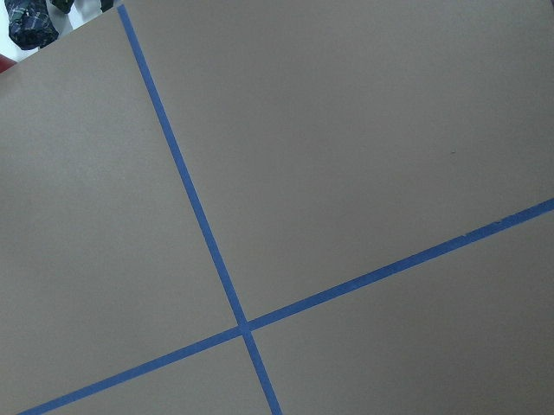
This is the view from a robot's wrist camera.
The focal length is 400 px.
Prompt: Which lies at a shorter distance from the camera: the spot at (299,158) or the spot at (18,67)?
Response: The spot at (299,158)

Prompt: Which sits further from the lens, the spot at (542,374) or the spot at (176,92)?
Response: The spot at (176,92)

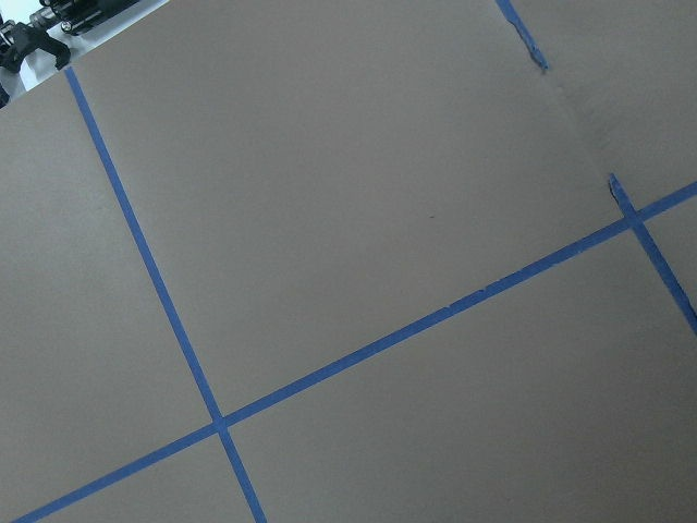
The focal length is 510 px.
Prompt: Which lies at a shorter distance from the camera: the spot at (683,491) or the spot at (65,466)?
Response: The spot at (683,491)

